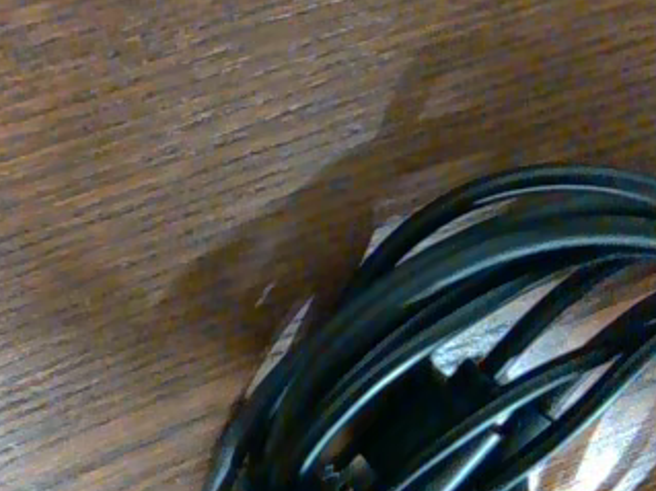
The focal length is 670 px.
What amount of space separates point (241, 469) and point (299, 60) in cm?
5.4

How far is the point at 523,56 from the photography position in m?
0.091

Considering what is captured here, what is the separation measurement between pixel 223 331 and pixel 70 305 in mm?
20

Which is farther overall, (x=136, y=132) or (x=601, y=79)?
(x=601, y=79)

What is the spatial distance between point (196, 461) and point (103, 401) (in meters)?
0.018

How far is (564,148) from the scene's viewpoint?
99mm

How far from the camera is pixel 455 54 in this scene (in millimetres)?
88

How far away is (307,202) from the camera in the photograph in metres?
0.088

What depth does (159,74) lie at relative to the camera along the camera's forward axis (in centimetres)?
7.5

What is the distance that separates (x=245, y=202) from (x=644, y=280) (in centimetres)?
6.8

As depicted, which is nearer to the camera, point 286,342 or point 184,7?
point 184,7

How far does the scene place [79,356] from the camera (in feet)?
0.275

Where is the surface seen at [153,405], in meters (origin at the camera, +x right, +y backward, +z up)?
(-0.024, -0.090, -0.022)

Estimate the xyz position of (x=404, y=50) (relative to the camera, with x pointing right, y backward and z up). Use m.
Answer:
(0.009, -0.085, 0.024)

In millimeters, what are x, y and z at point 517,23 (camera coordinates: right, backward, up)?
(24, -89, 29)

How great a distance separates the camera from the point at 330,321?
8.7cm

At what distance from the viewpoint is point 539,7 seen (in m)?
0.090

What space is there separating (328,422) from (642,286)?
0.060 meters

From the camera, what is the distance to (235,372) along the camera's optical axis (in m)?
0.093
